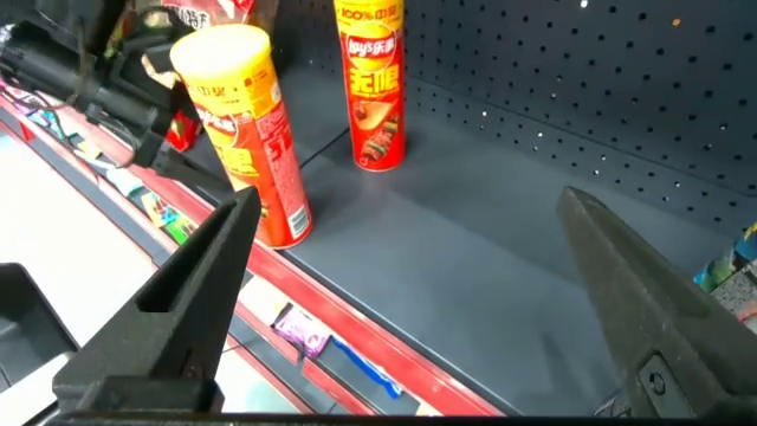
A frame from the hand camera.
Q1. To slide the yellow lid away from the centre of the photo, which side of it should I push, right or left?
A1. right

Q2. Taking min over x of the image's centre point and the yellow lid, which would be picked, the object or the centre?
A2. the object

